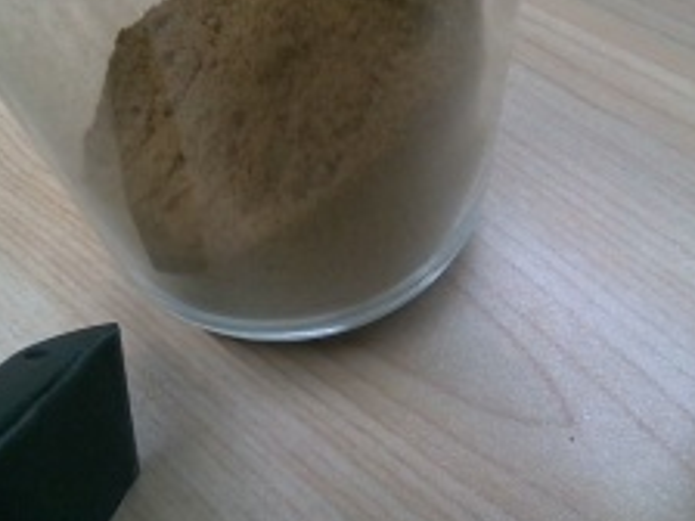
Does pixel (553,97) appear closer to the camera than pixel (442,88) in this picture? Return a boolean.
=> false
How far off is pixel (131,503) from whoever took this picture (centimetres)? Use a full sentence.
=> As far as I can tell, pixel (131,503) is 12.0 centimetres from the camera.
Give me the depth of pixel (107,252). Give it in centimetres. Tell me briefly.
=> The depth of pixel (107,252) is 14.8 centimetres.
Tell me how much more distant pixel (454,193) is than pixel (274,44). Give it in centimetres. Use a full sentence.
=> How much farther pixel (454,193) is than pixel (274,44) from the camera: 3.4 centimetres.
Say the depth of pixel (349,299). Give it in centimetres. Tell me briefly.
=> The depth of pixel (349,299) is 11.4 centimetres.
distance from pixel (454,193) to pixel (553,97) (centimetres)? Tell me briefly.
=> Going straight from pixel (454,193) to pixel (553,97) covers 6.6 centimetres.
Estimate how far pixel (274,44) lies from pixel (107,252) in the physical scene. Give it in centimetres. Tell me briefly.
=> Pixel (107,252) and pixel (274,44) sit about 8.7 centimetres from each other.
